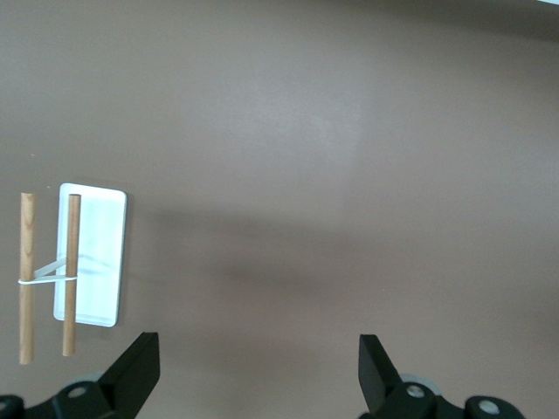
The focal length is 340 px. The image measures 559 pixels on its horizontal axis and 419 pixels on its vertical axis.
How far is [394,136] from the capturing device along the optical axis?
54.1 cm

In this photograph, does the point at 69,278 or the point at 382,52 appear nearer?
the point at 69,278

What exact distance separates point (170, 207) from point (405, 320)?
17.66 inches

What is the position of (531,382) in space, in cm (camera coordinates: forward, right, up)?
(61.3, 45.4, -30.9)

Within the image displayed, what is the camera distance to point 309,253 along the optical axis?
22.50 inches

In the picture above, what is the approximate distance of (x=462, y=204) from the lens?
55.9cm

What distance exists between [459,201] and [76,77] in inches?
25.45

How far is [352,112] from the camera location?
534 mm

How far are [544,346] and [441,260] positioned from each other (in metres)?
0.255

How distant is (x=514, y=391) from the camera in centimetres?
61.5

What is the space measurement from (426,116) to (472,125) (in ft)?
0.248

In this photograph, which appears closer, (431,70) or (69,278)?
(69,278)

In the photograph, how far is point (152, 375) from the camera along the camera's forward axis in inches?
5.66

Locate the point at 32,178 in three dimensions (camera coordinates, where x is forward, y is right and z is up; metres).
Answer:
(0.549, -0.408, 0.057)

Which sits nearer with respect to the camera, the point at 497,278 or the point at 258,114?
the point at 258,114

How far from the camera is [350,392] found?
0.614m

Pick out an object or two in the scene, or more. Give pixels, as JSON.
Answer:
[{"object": "rack", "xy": [65, 271]}]

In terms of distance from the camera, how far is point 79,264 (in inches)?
22.15
